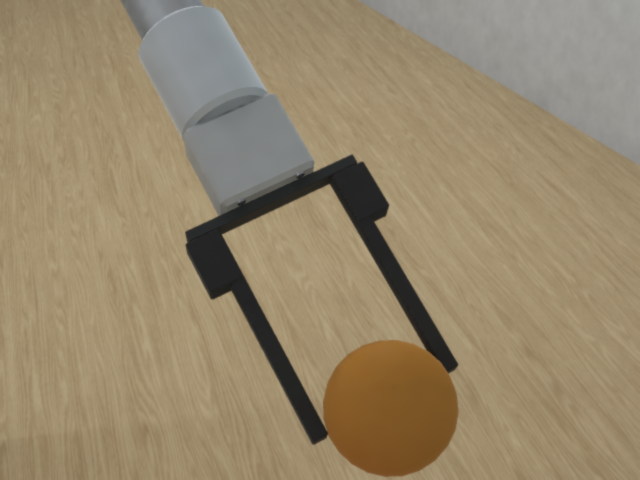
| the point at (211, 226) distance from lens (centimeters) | 51 |
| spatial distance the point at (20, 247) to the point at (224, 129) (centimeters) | 219 |
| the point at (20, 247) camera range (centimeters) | 258 |
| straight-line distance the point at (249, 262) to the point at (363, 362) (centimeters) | 211 |
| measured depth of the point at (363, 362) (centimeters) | 47 |
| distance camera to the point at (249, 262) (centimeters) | 257 |
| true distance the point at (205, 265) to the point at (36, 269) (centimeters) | 210 |
